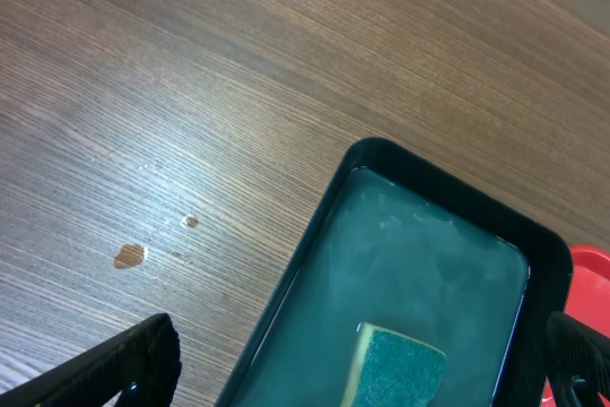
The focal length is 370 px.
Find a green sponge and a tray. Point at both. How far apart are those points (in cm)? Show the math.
Green sponge: pixel (399, 365), depth ≈ 23.0 cm
Tray: pixel (376, 156), depth ≈ 27.0 cm
Difference in the image plane ≈ 13.7 cm
Depth difference = 27.0 - 23.0 = 4.0 cm
Distance = sqrt(difference in the image plane^2 + depth difference^2) = sqrt(13.7^2 + 4.0^2) = 14.3 cm
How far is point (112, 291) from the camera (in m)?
0.229
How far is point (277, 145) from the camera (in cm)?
28.0
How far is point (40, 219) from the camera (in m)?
0.230
